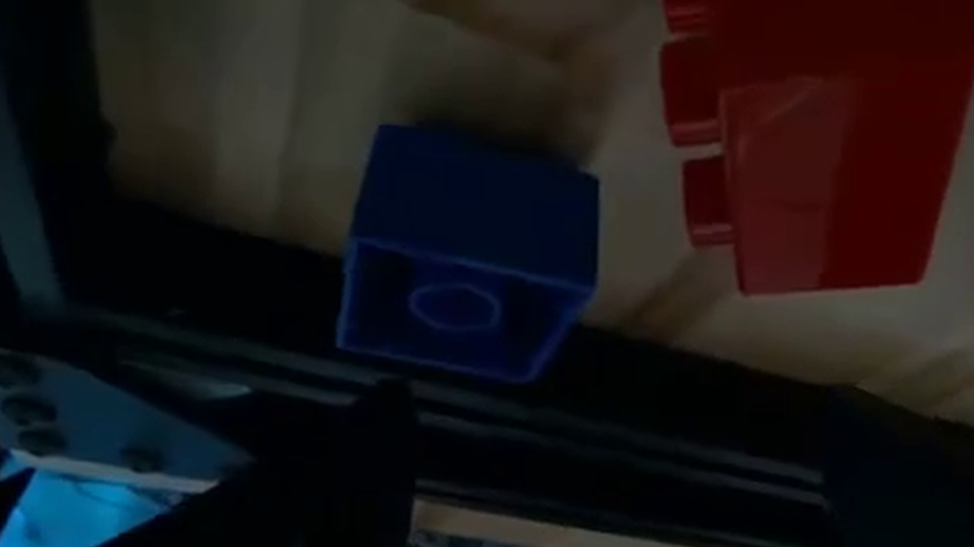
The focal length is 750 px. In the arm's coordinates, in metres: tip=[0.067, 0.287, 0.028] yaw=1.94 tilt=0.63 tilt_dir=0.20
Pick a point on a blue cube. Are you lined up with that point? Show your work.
Blue cube: at (467, 246)
Going straight down, the gripper lands at: (650, 248)
Gap right in the picture ≈ -0.024 m
Gap up in the picture ≈ 0.026 m
Picture right, in the arm's axes = (cos(yaw), sin(yaw)) = (cos(1.94), sin(1.94)) = (-0.361, 0.933)
Picture up, in the arm's axes = (-sin(yaw), cos(yaw)) = (-0.933, -0.361)
Move = gap right × picture right + gap up × picture up = -0.024 × (-0.361, 0.933) + 0.026 × (-0.933, -0.361) = (-0.016, -0.032) m
Goal = tip + move = (0.067, 0.287) + (-0.016, -0.032) = (0.051, 0.255) m
Distance to move = √((-0.016)² + (-0.032)²) = 0.036 m
Lined up (within 0.02 m)? 0.036 ≥ 0.02, so no
